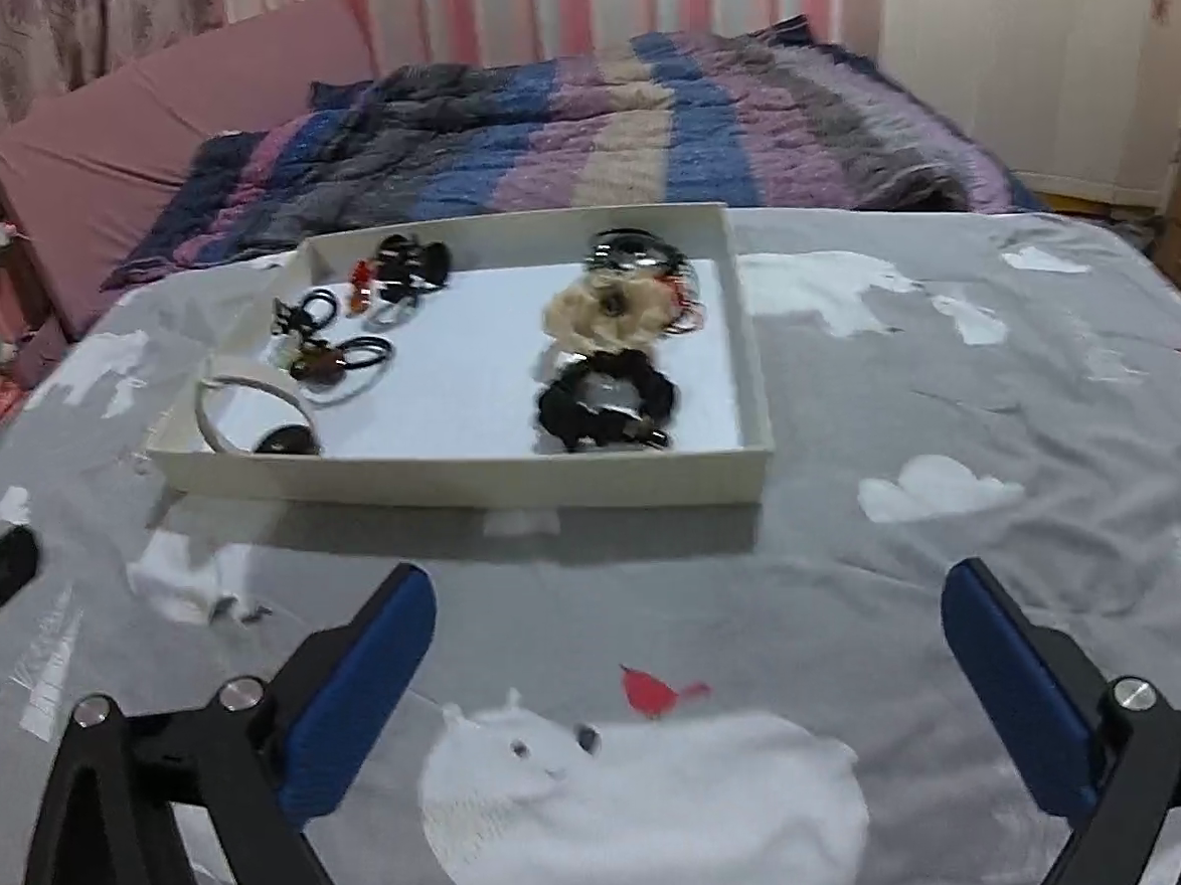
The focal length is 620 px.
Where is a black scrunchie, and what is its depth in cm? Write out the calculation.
Pixel: (568, 418)
Endpoints: (538, 403), (676, 397)
Span in the image = √((676 - 538)² + (403 - 397)²) = 138 px
Physical span ≈ 6.8 cm
Distance = focal length × physical span / span in the image = 620 × 6.8 / 138 = 30.6 cm
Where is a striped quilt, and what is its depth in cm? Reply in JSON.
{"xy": [674, 119], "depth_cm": 140.5}
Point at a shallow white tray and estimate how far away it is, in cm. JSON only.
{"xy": [440, 427], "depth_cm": 30.7}
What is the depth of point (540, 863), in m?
0.150
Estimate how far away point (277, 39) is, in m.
1.737
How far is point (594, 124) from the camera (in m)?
1.392
